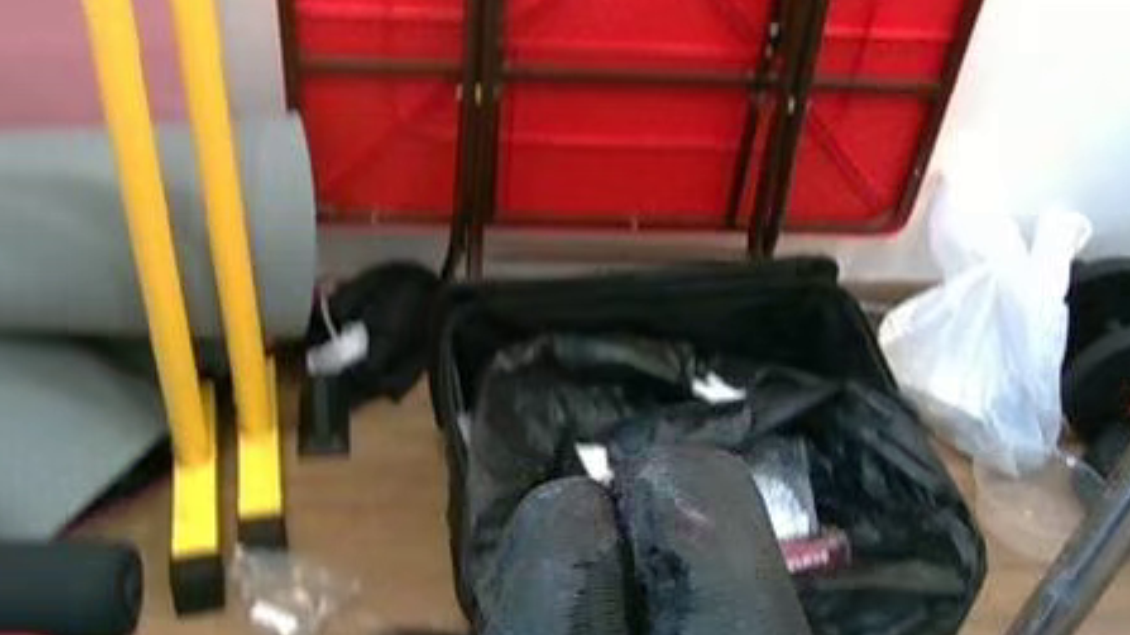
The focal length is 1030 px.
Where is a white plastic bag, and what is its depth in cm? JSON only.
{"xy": [972, 347], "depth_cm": 135.4}
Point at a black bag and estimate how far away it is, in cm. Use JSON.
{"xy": [544, 368], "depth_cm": 108.3}
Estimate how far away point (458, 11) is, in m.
1.190
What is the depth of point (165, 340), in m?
1.064
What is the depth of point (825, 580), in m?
0.928
